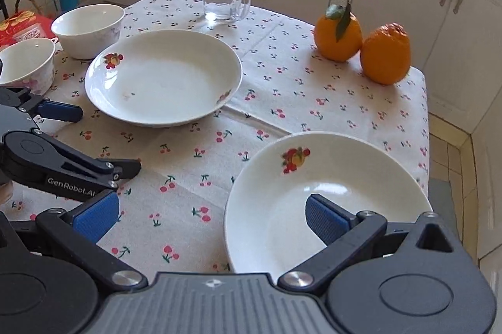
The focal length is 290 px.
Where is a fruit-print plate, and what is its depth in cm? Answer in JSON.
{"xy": [169, 77], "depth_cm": 36.0}
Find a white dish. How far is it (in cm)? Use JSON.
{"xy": [83, 35], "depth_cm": 33.3}
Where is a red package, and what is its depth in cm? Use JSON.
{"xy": [27, 24], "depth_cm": 54.0}
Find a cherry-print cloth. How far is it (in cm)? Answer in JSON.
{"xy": [169, 224], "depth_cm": 22.3}
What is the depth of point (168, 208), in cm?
23.4
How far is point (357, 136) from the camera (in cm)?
30.1
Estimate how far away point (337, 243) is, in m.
0.072
